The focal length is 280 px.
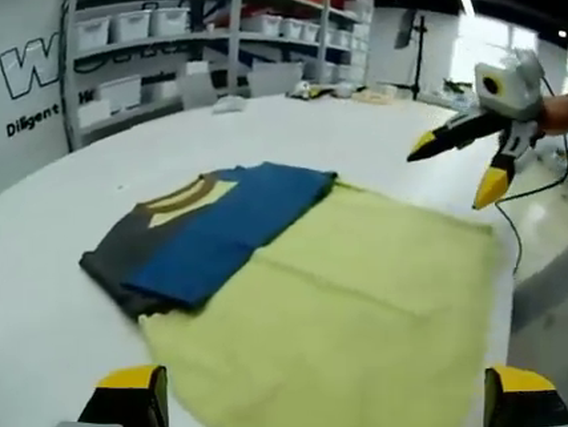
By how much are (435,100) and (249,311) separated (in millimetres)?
3317

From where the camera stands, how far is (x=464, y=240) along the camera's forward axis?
0.969 feet

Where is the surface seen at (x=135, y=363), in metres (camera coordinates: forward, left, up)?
(0.171, 0.119, -0.107)

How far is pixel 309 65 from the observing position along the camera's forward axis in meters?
3.77

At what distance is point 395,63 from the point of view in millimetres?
4603

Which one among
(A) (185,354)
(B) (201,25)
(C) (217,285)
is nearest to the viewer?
(A) (185,354)

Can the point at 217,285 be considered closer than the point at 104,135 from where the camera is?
Yes

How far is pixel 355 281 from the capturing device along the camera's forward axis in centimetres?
24.4

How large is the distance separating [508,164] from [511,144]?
0.03 m

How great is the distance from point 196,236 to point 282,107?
2.967 ft

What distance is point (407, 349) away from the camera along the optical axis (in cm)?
17.7

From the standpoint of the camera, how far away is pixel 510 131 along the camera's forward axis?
23.0 centimetres

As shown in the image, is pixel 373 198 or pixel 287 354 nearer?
pixel 287 354

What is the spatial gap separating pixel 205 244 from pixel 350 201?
19.9 centimetres

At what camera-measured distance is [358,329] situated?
0.20 metres

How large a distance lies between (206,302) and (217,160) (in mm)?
361

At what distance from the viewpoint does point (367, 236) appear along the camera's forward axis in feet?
1.00

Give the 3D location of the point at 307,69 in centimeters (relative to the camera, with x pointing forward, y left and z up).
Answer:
(376.6, -27.4, 211.3)

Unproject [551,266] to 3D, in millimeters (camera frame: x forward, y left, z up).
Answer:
(185, -266, -46)

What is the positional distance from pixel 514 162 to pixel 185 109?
7.110ft

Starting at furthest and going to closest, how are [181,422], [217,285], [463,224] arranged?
1. [463,224]
2. [217,285]
3. [181,422]

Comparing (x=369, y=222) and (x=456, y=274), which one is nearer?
(x=456, y=274)

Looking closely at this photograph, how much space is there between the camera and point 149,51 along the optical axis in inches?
87.09
